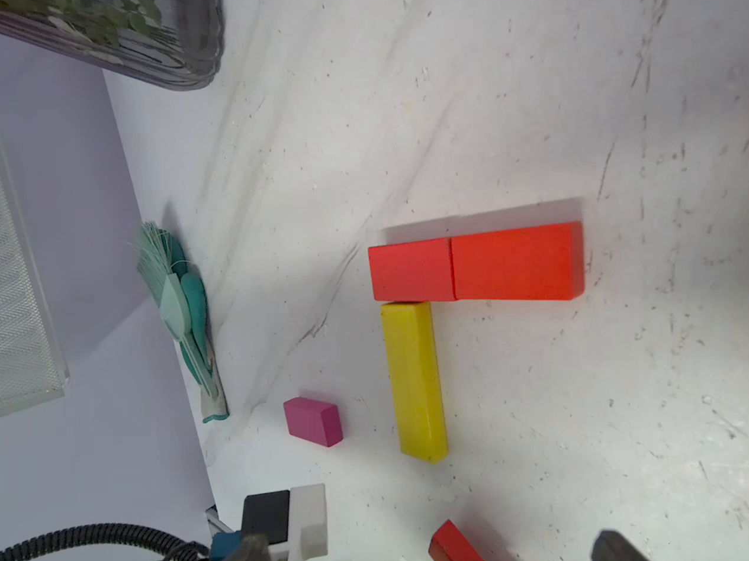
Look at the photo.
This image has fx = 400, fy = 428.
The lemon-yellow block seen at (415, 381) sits 23.0 cm from the camera.
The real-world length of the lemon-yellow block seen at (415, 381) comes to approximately 9.0 cm.
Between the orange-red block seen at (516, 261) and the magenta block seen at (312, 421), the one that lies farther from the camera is the magenta block.
